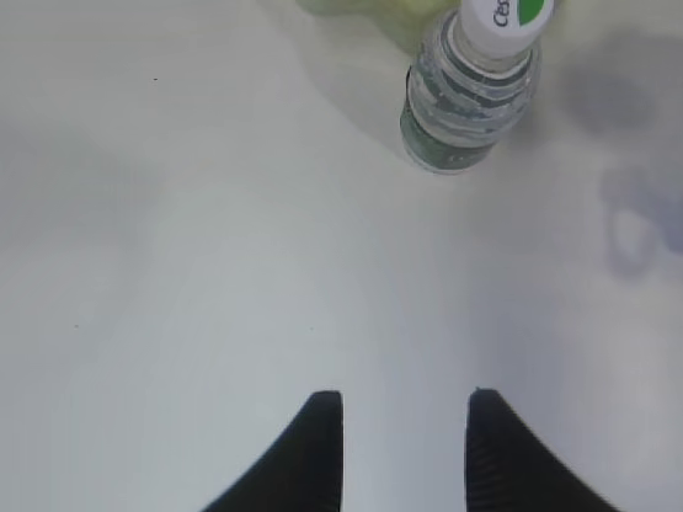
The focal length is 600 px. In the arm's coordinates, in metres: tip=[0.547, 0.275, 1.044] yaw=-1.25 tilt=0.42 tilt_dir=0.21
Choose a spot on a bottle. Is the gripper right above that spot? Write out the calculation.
Bottle: pixel (474, 86)
Where the gripper would land: (379, 350)
Offset right in the image ~ 0.037 m
Offset up in the image ~ 0.123 m
Image right, in the arm's axes = (cos(yaw), sin(yaw)) = (cos(-1.25), sin(-1.25)) = (0.315, -0.949)
Image up, in the arm's axes = (-sin(yaw), cos(yaw)) = (0.949, 0.315)
Move = offset right * image right + offset up * image up = 0.037 * (0.315, -0.949) + 0.123 * (0.949, 0.315) = (0.128, 0.004) m
Target = tip + move = (0.547, 0.275) + (0.128, 0.004) = (0.675, 0.279) m
Distance to move = sqrt(0.128**2 + 0.004**2) = 0.128 m
Lined up (within 0.02 m)? 0.128 >= 0.02, so no
